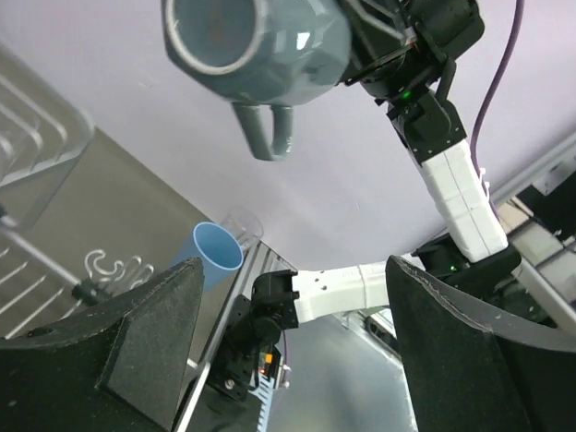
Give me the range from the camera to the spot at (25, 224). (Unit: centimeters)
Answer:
~47.9 cm
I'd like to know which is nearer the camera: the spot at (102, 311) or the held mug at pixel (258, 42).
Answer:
the spot at (102, 311)
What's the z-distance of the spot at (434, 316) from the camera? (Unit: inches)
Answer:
~3.8 in
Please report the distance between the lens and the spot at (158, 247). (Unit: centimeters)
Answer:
~62.4 cm
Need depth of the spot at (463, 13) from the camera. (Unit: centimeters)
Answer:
~32.2 cm
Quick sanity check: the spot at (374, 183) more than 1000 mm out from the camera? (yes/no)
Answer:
no
